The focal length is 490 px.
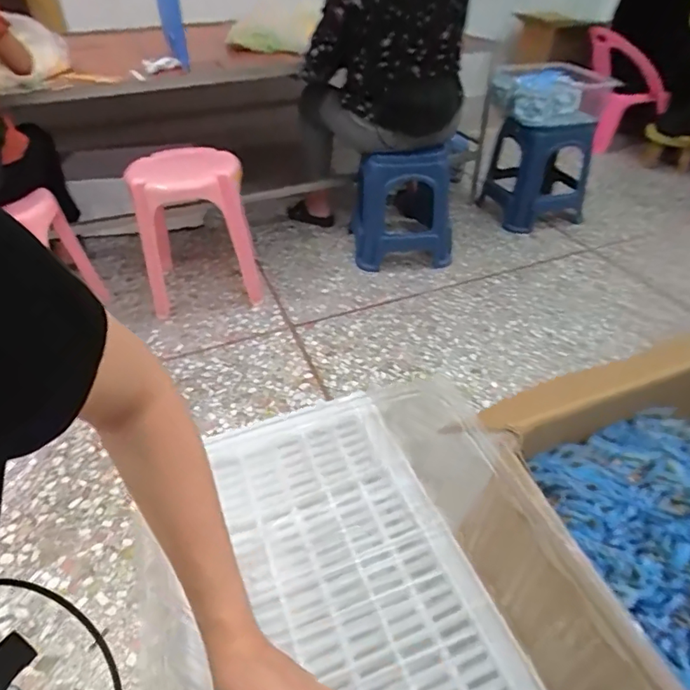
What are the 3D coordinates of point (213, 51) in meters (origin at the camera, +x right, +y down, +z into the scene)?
(-0.412, -0.917, 1.521)

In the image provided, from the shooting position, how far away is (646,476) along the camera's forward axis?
557mm

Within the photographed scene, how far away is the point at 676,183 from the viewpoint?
7.171ft

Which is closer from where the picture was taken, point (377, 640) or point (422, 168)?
point (377, 640)

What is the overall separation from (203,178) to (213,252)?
0.51m

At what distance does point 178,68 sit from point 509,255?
1276 millimetres

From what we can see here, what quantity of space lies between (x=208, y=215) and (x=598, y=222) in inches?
63.41

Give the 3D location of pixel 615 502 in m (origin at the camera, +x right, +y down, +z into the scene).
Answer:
(0.299, 0.175, 0.538)

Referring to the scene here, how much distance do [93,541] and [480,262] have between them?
57.14 inches

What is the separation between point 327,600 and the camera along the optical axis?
522 mm

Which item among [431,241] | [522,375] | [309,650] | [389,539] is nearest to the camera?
[309,650]

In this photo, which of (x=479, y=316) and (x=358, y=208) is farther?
(x=358, y=208)

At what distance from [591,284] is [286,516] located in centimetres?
147.2

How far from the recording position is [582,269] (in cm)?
170.7

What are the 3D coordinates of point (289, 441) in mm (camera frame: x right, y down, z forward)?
(-77, 135, 678)

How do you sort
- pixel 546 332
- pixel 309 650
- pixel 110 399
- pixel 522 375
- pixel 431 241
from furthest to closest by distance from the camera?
pixel 431 241
pixel 546 332
pixel 522 375
pixel 309 650
pixel 110 399

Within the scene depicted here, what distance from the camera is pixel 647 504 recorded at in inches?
21.10

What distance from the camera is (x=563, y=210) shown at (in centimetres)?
206.4

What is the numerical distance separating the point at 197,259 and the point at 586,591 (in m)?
1.73

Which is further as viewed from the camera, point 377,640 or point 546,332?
point 546,332

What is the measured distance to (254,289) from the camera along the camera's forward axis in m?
1.53

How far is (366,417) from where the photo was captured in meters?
0.69

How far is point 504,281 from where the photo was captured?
5.631ft
